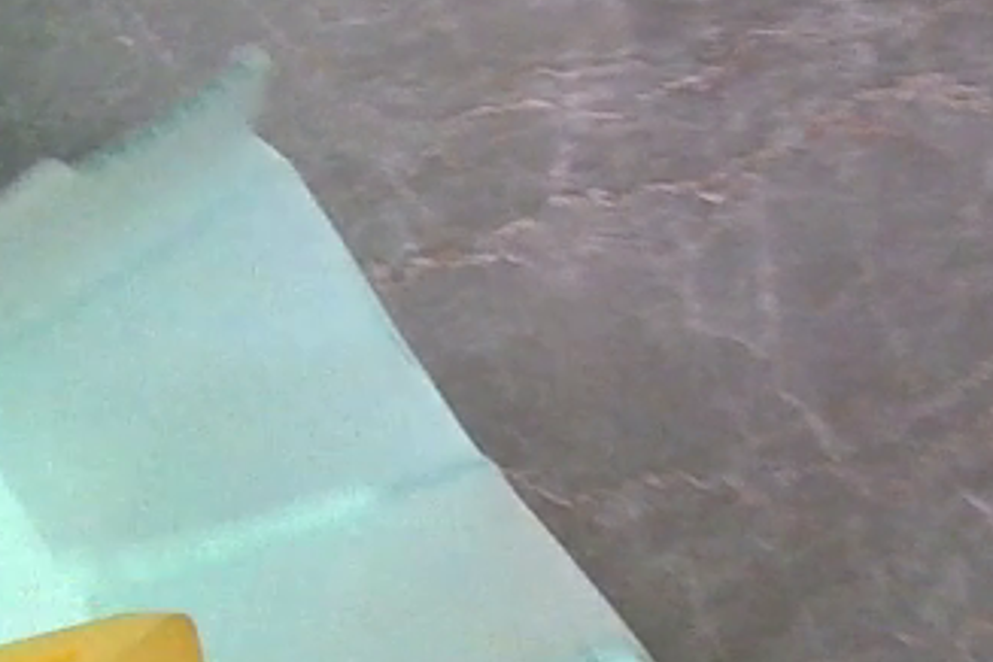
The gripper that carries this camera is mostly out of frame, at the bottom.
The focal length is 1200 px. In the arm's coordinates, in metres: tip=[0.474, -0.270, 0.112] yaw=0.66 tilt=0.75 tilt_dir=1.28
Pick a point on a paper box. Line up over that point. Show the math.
Paper box: pixel (168, 441)
Spot straight below the gripper: (298, 426)
Error right in the image ≈ -0.023 m
Error up in the image ≈ 0.005 m
Image right, in the arm's axes = (cos(yaw), sin(yaw)) = (cos(0.66), sin(0.66)) = (0.790, 0.613)
Image up, in the arm's axes = (-sin(yaw), cos(yaw)) = (-0.613, 0.790)
Move = error right · image right + error up · image up = -0.023 · (0.790, 0.613) + 0.005 · (-0.613, 0.790) = (-0.021, -0.010) m
New position = tip + move = (0.474, -0.270) + (-0.021, -0.010) = (0.453, -0.280) m
Length of the move = √((-0.021)² + (-0.010)²) = 0.023 m
Lined up before the move (within 0.02 m)? 0.023 ≥ 0.02, so no
